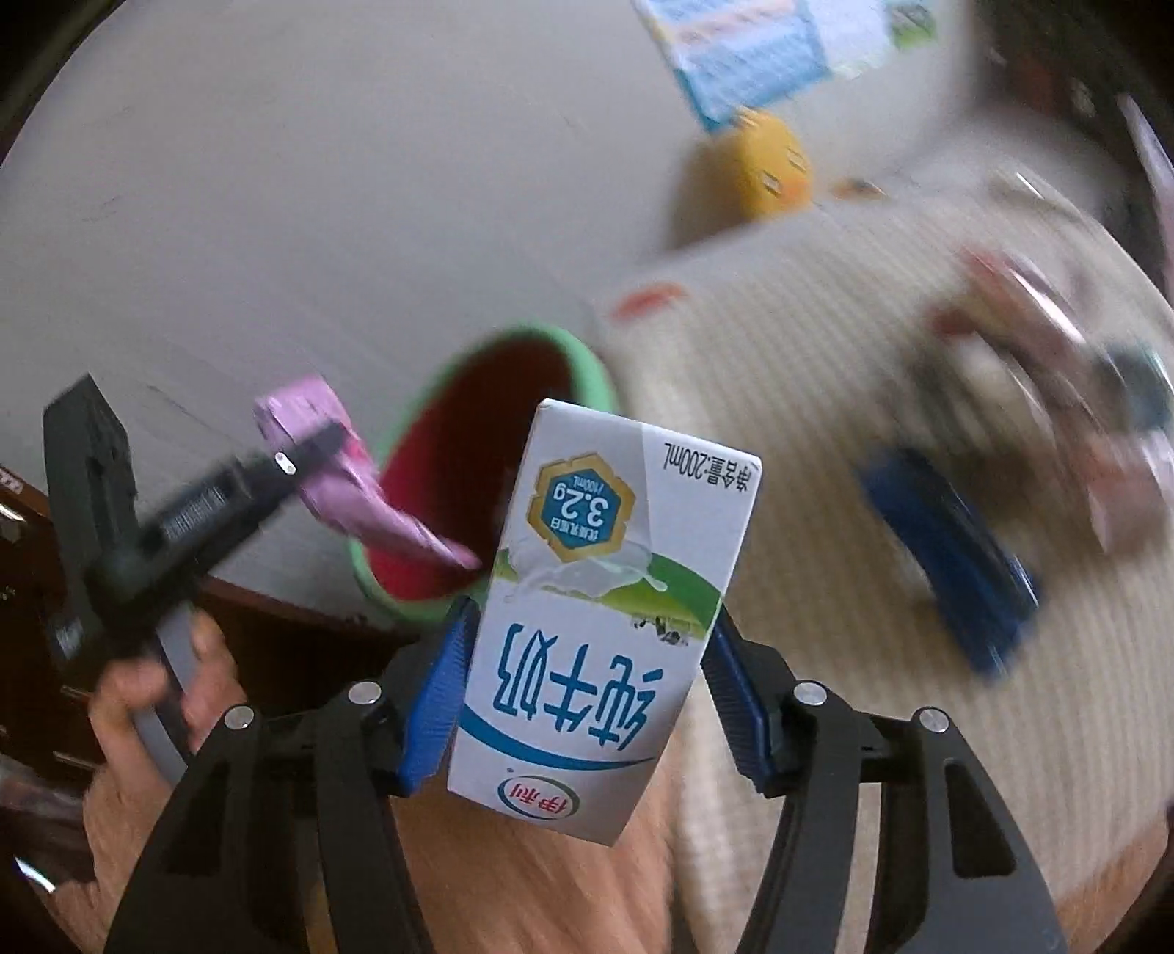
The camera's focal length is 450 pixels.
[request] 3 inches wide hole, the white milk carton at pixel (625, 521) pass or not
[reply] Yes
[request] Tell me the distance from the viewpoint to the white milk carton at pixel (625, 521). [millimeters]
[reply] 96 millimeters
